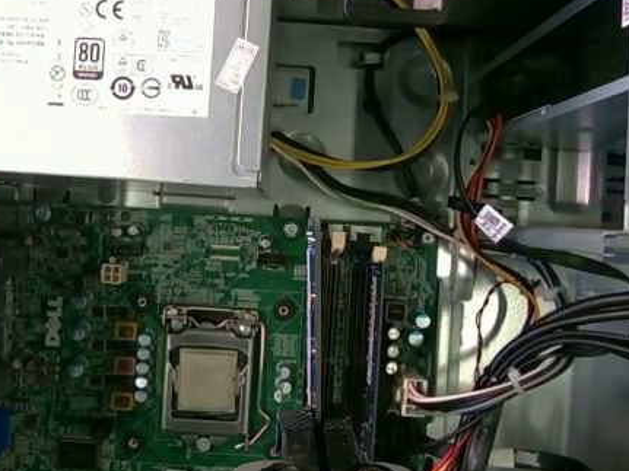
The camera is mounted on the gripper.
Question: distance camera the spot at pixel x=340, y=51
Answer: about 31.6 cm

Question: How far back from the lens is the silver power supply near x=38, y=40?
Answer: about 15.9 cm

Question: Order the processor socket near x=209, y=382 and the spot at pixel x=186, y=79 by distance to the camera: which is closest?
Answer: the spot at pixel x=186, y=79

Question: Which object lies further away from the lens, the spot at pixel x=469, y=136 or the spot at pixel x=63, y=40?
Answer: the spot at pixel x=469, y=136

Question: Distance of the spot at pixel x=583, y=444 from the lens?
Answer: about 33.7 cm

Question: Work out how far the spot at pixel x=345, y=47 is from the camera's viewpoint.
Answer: about 31.6 cm

